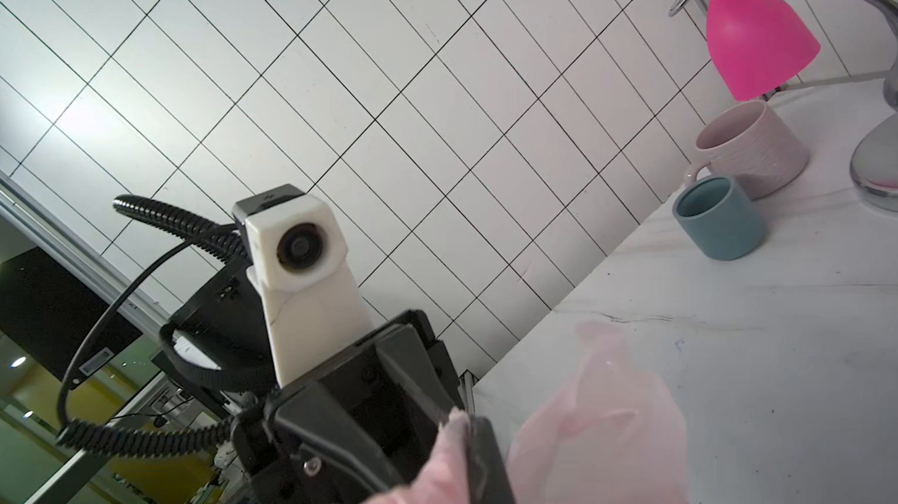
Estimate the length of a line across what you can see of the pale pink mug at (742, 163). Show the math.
Physical size: about 11.5 cm
Opposite edges: (708, 124), (769, 193)
Apparent size = sqrt((769 - 708)^2 + (193 - 124)^2) = 92 px
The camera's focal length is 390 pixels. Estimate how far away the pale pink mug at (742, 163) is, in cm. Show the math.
Distance = focal length * physical size / apparent size = 390 * 11.5 / 92 = 48.8 cm
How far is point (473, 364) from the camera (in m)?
0.728
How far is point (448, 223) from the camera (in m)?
0.684
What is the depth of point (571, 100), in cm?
67.6
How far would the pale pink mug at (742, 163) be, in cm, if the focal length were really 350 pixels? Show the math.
Distance = focal length * physical size / apparent size = 350 * 11.5 / 92 = 43.8 cm
